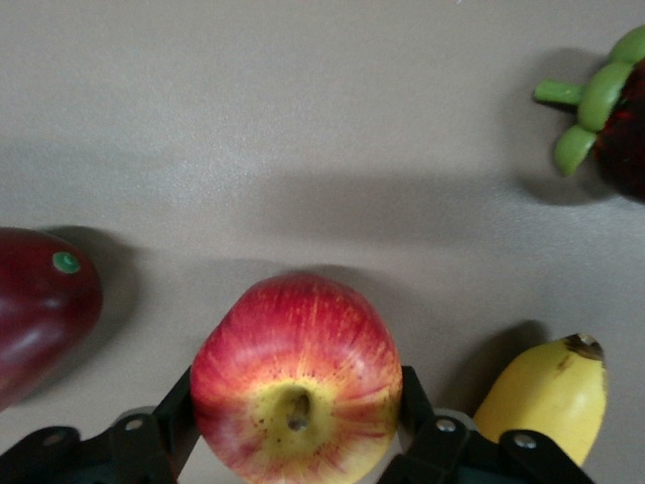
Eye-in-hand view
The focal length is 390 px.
1. In this picture, how far from the camera is point x=165, y=293 in centimetres? Number only.
18.1
2. If you measured straight from point x=58, y=54 to point x=359, y=312 with a ruler, what would you get in centimetres? Number only.
16.7
3. Give the depth of point x=359, y=312 relative to the camera. Measure in centimetres. Number only.
12.7
4. Find the real distance, not the image one, between point x=470, y=269 and point x=168, y=109. Measure in centimetres. Number only.
15.0
5. Which is nearer in depth, point x=501, y=469 or point x=470, y=269?
point x=501, y=469
6. What is the distance between the camera and point x=168, y=109 in centimetres? Number only.
16.8
7. For the log: distance between point x=57, y=150 and point x=165, y=293 in centimetres? Number only.
7.9
